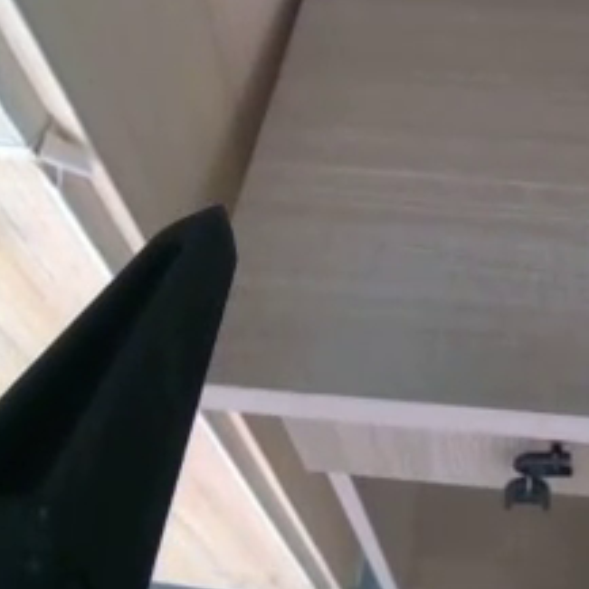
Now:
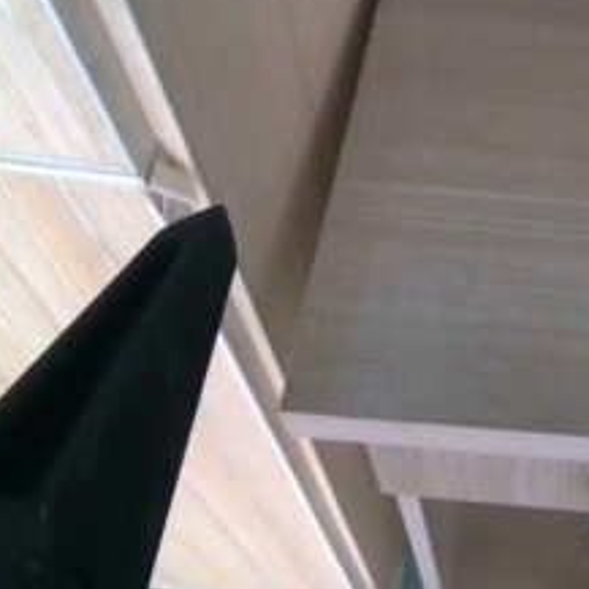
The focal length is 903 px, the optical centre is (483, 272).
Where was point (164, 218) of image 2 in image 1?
[60, 191]
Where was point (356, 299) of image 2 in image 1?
[266, 275]
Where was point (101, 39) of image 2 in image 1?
out of view
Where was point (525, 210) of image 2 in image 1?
[437, 188]
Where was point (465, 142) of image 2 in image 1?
[383, 123]
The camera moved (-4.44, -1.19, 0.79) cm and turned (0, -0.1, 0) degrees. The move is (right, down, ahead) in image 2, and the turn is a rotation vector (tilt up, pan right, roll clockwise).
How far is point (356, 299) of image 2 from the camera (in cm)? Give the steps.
In image 1: (266, 275)
Lens distortion: small
Without the rotation = (266, 275) rotated by (0, 0.1, 0) degrees = (268, 275)
Parallax in x = 268 - 356 = -88 px
Pixels from centre = 268 - 483 = -215 px
Depth = (focal length × move right - pixels from centre × move ahead) / parallax = (903 × (-4.44) - (-215) × 0.79) / (-88) = (-4009.32 - (-169.85)) / (-88) = -3839.47 / (-88) = 43.6 cm
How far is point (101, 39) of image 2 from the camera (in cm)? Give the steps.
In image 1: out of view, so can't triangulate
Estimated depth ≈ 28.8 cm
